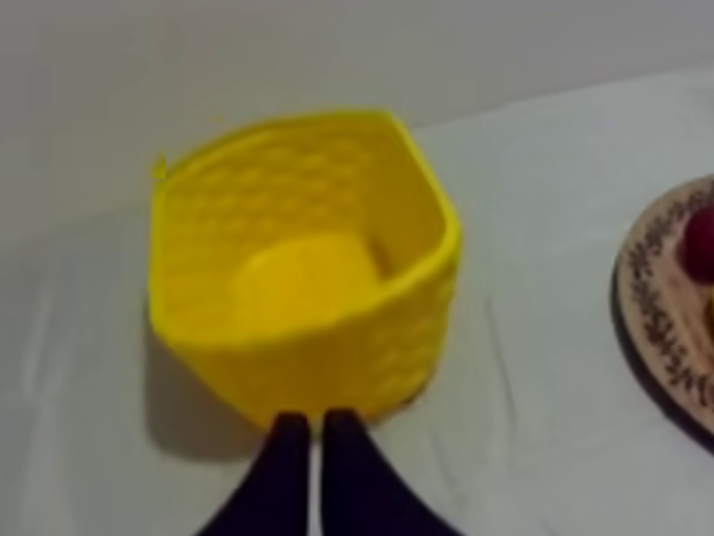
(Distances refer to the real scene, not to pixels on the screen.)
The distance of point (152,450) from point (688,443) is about 363 mm.
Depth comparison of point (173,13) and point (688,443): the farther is point (173,13).
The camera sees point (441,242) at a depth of 386 mm.
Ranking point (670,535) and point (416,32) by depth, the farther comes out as point (416,32).
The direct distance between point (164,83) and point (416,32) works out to 259 mm.
